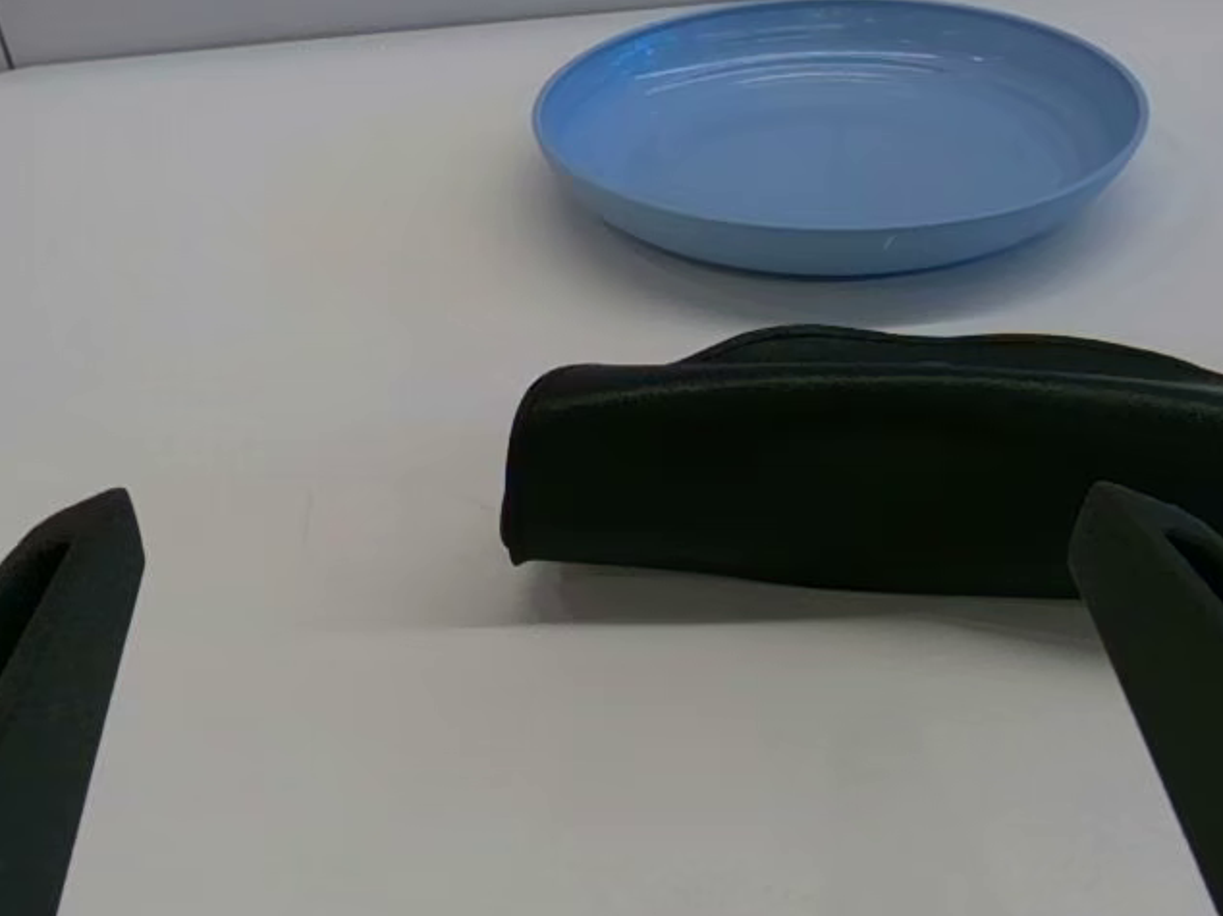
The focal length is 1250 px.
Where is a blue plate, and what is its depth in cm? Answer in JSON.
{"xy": [832, 134], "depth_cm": 45.1}
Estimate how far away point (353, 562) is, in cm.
30.3
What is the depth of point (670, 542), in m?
0.275
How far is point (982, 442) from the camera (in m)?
0.251
